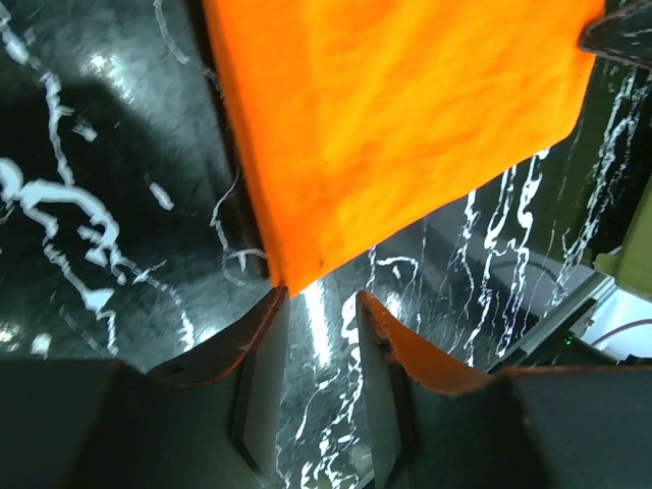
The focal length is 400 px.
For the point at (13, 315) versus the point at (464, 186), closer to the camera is the point at (13, 315).
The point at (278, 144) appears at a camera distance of 129 millimeters.
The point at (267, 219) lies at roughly 140 millimeters from the camera.
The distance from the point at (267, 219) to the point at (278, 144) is 27 millimeters.
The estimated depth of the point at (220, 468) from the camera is 63 millimeters.
